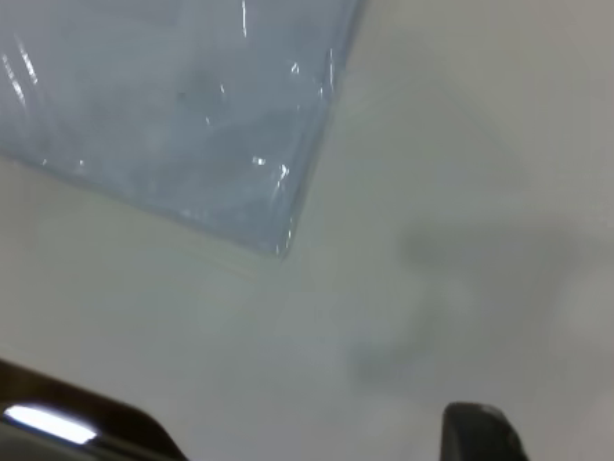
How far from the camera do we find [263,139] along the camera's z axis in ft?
1.744

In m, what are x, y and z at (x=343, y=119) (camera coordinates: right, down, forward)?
(0.023, -0.069, 0.529)

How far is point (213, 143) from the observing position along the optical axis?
0.534 meters

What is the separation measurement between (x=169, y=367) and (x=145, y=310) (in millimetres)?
40

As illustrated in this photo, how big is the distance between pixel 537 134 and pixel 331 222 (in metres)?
0.134

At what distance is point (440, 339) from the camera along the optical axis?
1.727 ft

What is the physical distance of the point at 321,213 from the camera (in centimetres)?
53.0

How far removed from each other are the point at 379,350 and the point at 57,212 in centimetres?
22.6

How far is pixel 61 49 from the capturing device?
1.769 feet

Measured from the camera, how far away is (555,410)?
52.3 cm

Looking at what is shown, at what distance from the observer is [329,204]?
53.0 centimetres

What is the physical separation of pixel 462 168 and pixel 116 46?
0.761 feet

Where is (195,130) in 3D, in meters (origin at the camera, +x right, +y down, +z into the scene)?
(-0.071, -0.064, 0.534)

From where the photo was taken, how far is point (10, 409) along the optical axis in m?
1.089
